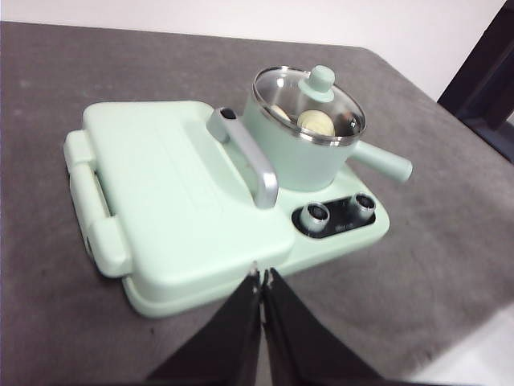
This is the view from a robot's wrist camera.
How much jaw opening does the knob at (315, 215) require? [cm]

3.7 cm

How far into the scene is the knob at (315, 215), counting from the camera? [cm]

43.8 cm

